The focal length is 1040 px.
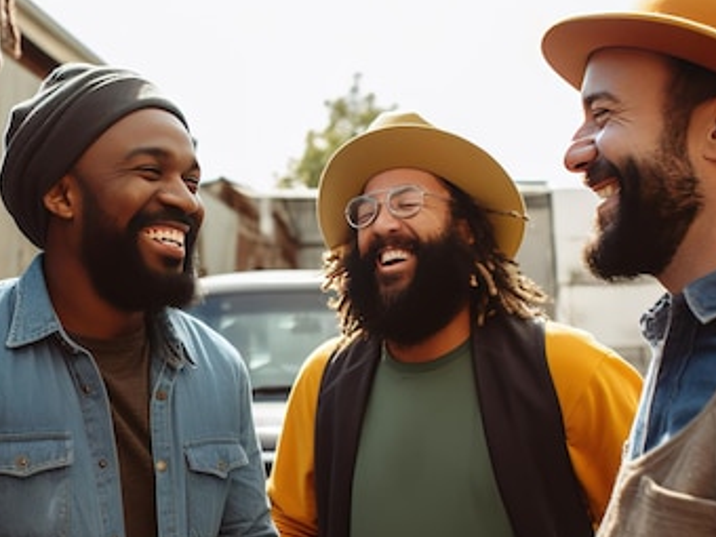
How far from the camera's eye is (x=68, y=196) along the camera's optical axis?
2851 millimetres

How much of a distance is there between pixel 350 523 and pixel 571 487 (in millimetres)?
684

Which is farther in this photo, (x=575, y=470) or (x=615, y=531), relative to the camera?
(x=575, y=470)

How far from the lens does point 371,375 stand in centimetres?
355

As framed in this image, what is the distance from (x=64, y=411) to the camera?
258cm

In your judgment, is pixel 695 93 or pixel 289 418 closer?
pixel 695 93

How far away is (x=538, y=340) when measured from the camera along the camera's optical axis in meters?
3.40

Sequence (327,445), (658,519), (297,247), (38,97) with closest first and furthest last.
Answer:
1. (658,519)
2. (38,97)
3. (327,445)
4. (297,247)

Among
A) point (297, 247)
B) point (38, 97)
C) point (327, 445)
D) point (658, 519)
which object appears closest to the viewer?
point (658, 519)

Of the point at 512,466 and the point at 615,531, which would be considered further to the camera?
the point at 512,466

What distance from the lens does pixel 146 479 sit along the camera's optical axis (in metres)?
2.71

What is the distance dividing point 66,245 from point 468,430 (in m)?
1.38

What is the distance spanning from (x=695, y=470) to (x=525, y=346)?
1472mm

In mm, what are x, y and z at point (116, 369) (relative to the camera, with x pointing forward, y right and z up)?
(2817, -666, -280)

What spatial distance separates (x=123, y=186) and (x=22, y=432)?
723 millimetres

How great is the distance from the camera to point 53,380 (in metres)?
2.61

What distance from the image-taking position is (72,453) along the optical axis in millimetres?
2543

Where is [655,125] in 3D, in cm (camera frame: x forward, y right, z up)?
(229, 63, 31)

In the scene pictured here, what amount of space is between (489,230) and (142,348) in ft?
5.02

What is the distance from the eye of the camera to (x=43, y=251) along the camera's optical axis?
2.91 m

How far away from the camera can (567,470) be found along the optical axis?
3184 mm

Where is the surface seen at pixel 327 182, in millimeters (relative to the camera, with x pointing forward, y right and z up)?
(3888, -116, 323)

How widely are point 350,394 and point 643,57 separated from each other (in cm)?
156
